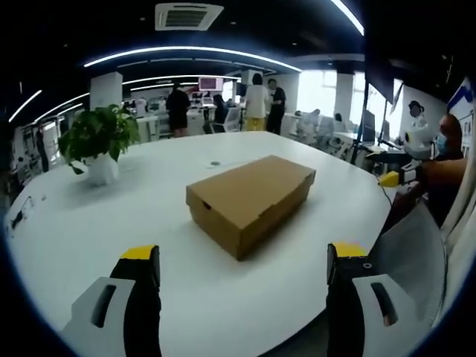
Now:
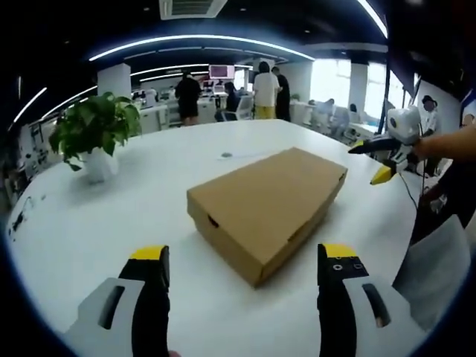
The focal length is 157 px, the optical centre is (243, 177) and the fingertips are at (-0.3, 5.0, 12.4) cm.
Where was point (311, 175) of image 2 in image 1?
[281, 175]
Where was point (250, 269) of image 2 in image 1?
[231, 239]
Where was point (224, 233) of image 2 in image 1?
[215, 212]
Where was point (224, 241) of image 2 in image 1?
[211, 219]
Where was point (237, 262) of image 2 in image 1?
[222, 237]
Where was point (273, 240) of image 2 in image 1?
[248, 215]
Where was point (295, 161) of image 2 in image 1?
[271, 165]
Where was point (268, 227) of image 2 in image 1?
[245, 208]
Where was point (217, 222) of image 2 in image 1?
[210, 205]
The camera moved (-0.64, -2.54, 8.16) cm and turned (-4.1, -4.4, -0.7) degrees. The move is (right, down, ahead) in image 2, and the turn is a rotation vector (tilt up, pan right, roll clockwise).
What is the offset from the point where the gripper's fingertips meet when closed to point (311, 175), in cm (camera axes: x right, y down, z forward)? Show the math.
Match in image 1: (281, 175)
Lens distortion: too large to triangulate
Depth ≈ 27.2 cm
Right of the camera ≈ 12.5 cm
Down from the camera ≈ -0.4 cm
From the fingertips = (right, down, depth) - fingertips = (12.5, -0.4, 27.2) - (-0.3, 5.0, 12.4) = (12.8, -5.4, 14.8) cm
Is that point where the fingertips would close? no
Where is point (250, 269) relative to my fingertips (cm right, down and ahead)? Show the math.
Match in image 1: (231, 239)
Lens distortion: too large to triangulate
Depth ≈ 15.5 cm
Right of the camera ≈ 0.8 cm
Down from the camera ≈ 10.4 cm
From the fingertips = (right, down, depth) - fingertips = (0.8, 10.4, 15.5) - (-0.3, 5.0, 12.4) = (1.1, 5.4, 3.1) cm
Is that point where the fingertips would close? no
